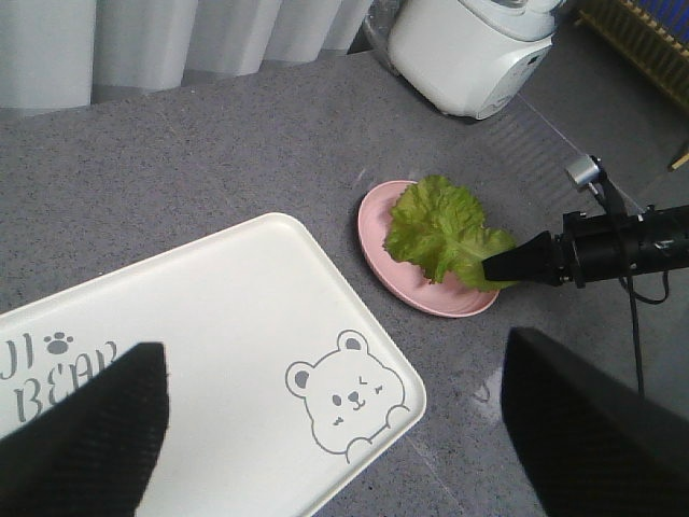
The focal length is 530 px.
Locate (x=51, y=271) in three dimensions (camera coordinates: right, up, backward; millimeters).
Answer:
(-247, -32, -468)

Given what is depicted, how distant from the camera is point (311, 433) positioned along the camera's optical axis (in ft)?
1.53

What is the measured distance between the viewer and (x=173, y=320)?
48.0 centimetres

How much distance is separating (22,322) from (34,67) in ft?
0.84

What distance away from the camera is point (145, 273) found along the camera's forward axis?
49.5 cm

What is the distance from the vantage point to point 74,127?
1.884ft

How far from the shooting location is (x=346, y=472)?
18.12 inches

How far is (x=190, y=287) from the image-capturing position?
0.51 metres

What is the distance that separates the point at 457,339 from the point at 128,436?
0.54 m

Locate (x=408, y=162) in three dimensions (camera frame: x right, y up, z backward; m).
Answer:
(0.108, 0.105, -0.761)

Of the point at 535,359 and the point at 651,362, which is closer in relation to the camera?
the point at 535,359

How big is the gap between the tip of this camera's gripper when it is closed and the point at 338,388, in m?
0.40

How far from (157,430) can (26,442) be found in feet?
0.12

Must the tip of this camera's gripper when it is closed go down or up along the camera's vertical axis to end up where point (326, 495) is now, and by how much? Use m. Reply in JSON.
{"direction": "down", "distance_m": 0.185}

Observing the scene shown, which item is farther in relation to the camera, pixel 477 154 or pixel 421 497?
pixel 477 154

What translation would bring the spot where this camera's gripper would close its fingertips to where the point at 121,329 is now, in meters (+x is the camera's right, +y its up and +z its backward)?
(-0.182, -0.050, -0.336)

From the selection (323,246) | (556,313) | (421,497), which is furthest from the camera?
(556,313)

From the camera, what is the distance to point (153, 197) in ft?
1.83

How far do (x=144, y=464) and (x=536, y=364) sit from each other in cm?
7.9

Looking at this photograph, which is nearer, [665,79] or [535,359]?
[535,359]

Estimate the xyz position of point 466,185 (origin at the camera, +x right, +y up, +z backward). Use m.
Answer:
(0.196, 0.073, -0.779)

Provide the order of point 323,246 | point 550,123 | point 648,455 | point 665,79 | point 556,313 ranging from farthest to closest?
1. point 665,79
2. point 550,123
3. point 556,313
4. point 323,246
5. point 648,455

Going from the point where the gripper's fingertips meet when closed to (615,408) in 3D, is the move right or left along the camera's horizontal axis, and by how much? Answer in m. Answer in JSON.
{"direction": "right", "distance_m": 0.043}

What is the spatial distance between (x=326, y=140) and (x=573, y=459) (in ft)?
2.14

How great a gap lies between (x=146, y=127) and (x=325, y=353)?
331 millimetres

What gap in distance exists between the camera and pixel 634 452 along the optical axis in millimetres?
73

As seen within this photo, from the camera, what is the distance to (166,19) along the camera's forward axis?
577 millimetres
